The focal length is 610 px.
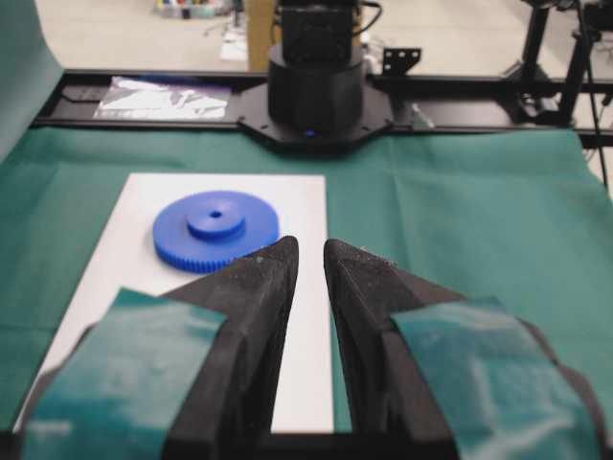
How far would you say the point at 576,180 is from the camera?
672 mm

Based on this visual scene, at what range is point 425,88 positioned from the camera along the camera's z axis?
845mm

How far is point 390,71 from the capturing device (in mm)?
861

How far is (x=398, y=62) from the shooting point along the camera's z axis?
85.2 cm

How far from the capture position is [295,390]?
40.7cm
